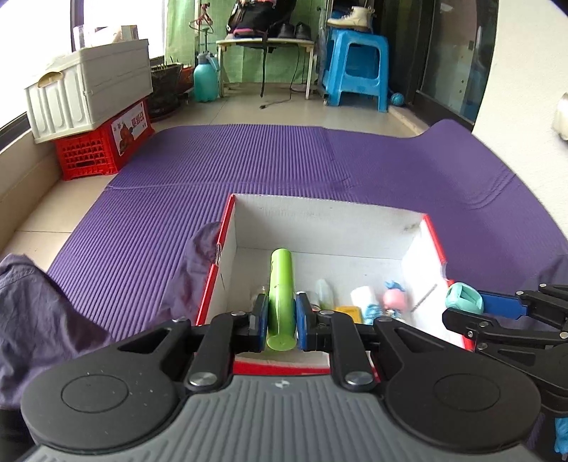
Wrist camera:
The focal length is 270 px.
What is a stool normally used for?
A stool is normally used for sitting on.
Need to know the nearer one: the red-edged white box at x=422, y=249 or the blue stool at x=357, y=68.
the red-edged white box
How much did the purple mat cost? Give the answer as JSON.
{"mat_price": null, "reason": "The price can't be told from the photo."}
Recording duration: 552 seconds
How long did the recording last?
The recording lasted 552 seconds.
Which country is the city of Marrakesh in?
Morocco
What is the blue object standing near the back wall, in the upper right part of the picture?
It is a blue plastic stool.
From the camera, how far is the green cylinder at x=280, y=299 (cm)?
14.4cm
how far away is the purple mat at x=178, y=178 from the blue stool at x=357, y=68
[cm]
115.7cm
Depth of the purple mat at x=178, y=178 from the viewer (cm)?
60.9cm
